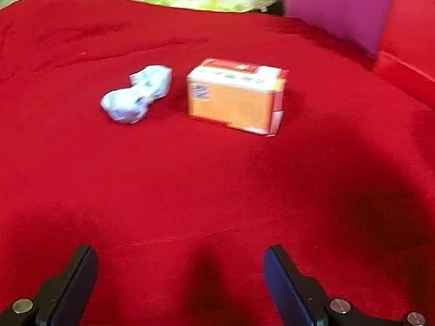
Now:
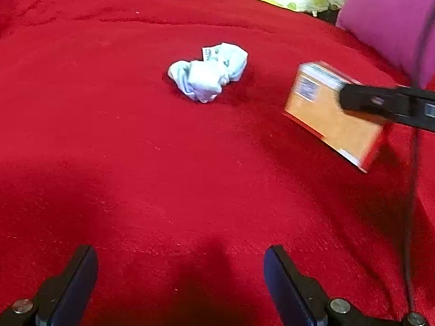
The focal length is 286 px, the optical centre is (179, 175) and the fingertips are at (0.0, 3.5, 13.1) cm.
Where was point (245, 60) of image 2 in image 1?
[168, 76]
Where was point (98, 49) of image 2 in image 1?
[48, 96]
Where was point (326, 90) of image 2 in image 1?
[215, 87]
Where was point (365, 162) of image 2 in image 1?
[270, 130]
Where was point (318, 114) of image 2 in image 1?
[216, 108]
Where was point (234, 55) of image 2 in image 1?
[155, 75]
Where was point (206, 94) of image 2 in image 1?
[132, 116]
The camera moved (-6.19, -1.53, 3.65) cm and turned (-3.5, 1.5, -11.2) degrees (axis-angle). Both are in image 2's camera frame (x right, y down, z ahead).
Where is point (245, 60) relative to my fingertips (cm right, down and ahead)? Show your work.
Match in image 1: (168, 76)
Lens distortion: too large to triangulate
Depth by eye ≈ 24.7 cm
Right of the camera ≈ 6.2 cm
Down from the camera ≈ -10.7 cm
From the fingertips = (right, down, depth) - fingertips = (6.2, -10.7, 24.7) - (0.0, 3.5, 13.1) = (6.2, -14.2, 11.6) cm
Between the fingers? no
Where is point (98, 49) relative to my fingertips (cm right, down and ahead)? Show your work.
Match in image 1: (48, 96)
Lens distortion: too large to triangulate
Depth by eye ≈ 27.9 cm
Right of the camera ≈ -8.7 cm
Down from the camera ≈ -13.6 cm
From the fingertips = (right, down, depth) - fingertips = (-8.7, -13.6, 27.9) - (0.0, 3.5, 13.1) = (-8.7, -17.1, 14.8) cm
Between the fingers? no
